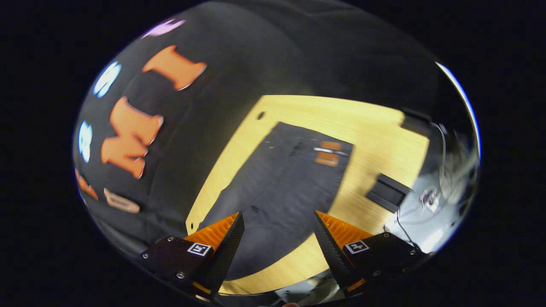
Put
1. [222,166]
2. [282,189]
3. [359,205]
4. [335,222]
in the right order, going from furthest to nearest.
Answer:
[222,166] > [282,189] > [359,205] > [335,222]

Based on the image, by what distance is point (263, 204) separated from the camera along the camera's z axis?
35.8cm

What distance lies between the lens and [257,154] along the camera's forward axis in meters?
0.50

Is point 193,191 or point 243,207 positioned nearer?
point 243,207

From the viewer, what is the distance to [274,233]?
0.28 meters

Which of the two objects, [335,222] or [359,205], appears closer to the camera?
[335,222]

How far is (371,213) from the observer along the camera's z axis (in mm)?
186

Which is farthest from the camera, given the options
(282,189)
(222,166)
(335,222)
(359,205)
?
(222,166)

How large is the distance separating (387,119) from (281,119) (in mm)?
382

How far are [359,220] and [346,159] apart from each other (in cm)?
14.7

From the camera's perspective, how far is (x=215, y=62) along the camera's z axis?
1.564 feet

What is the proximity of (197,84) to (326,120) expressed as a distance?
0.60 meters

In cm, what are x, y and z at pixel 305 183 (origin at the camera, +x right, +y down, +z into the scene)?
(7.1, 6.8, 29.7)

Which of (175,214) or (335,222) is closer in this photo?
(335,222)

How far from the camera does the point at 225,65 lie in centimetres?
51.6

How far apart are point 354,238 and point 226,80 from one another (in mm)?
775

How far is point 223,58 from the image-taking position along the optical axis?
19.04 inches

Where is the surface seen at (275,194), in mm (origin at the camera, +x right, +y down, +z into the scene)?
(4, 111, 344)

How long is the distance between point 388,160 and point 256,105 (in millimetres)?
732

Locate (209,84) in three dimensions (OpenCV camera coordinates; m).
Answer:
(-0.313, -0.403, 0.528)

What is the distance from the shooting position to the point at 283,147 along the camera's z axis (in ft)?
1.34

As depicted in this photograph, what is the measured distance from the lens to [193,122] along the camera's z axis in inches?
22.87

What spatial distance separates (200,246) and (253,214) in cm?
32.3
